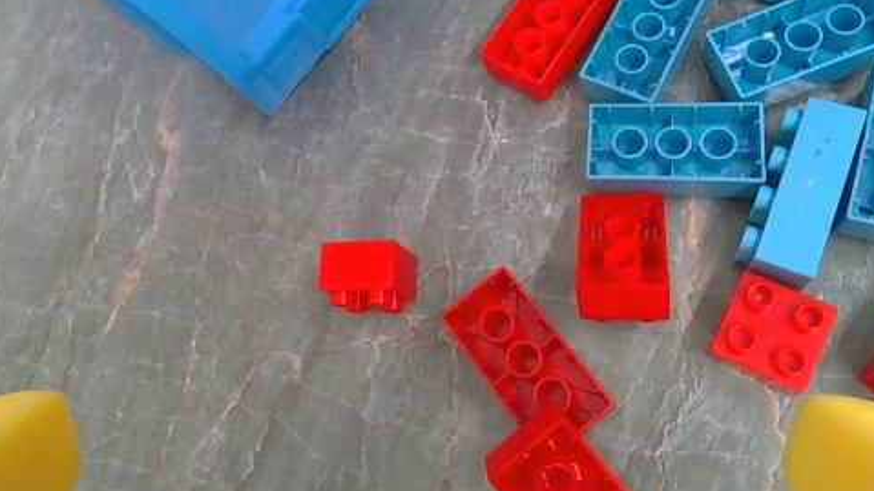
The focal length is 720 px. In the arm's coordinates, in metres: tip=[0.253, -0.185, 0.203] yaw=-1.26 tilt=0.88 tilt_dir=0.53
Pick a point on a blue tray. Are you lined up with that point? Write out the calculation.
Blue tray: at (272, 41)
Going straight down, the gripper lands at: (555, 446)
Error right in the image ≈ -0.104 m
Error up in the image ≈ 0.160 m
Image right, in the arm's axes = (cos(yaw), sin(yaw)) = (cos(-1.26), sin(-1.26)) = (0.306, -0.952)
Image up, in the arm's axes = (-sin(yaw), cos(yaw)) = (0.952, 0.306)
Move = error right × image right + error up × image up = -0.104 × (0.306, -0.952) + 0.160 × (0.952, 0.306) = (0.120, 0.148) m
Target = tip + move = (0.253, -0.185) + (0.120, 0.148) = (0.373, -0.037) m
Distance to move = √(0.120² + 0.148²) = 0.191 m
Lined up (within 0.02 m)? 0.191 ≥ 0.02, so no
